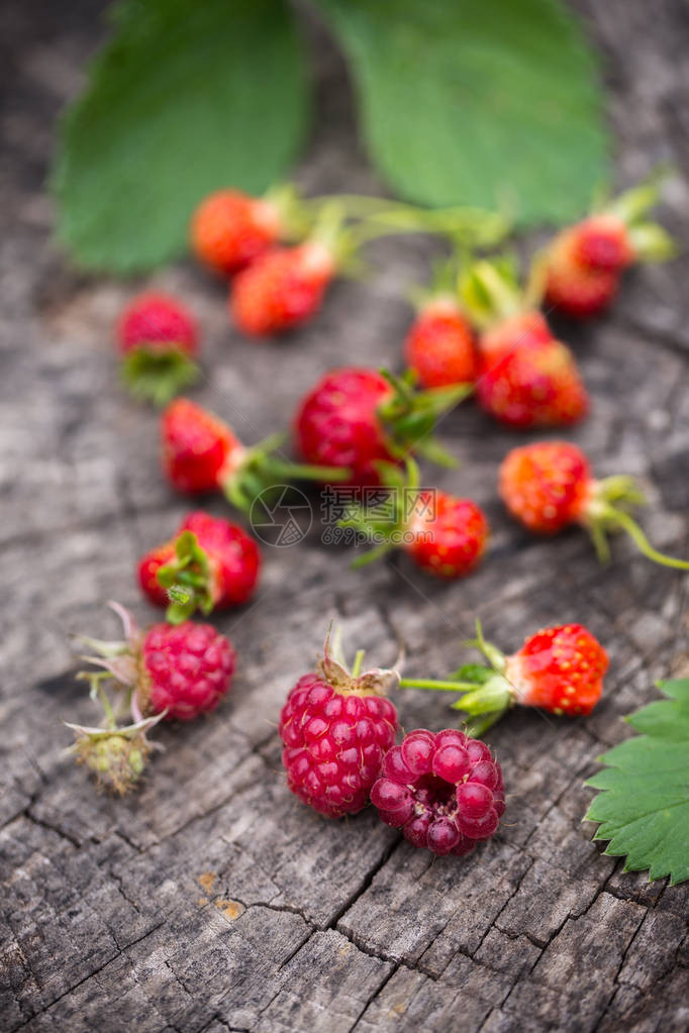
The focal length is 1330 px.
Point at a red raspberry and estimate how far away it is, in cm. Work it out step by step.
Pixel: (335, 735)
Opposite edges: (325, 814), (347, 669)
Span in the image = √((347 - 325)² + (814 - 669)²) = 147 px
True span ≈ 2.0 cm
Depth = focal length · true span / span in the image = 1330 · 2.0 / 147 = 18.1 cm
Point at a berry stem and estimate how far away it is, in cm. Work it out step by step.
Pixel: (436, 685)
Opposite edges: (400, 682), (475, 687)
Span in the image = √((475 - 400)² + (687 - 682)²) = 75 px
True span ≈ 1.1 cm
Depth = focal length · true span / span in the image = 1330 · 1.1 / 75 = 19.5 cm
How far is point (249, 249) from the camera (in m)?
0.263
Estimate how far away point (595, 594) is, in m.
0.214
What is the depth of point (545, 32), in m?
0.267
